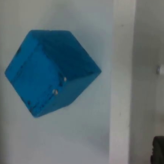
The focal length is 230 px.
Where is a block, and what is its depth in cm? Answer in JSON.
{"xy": [51, 71], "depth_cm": 17.1}
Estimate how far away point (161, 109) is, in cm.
15.7
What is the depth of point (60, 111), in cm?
25.2
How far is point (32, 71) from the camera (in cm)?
18.4
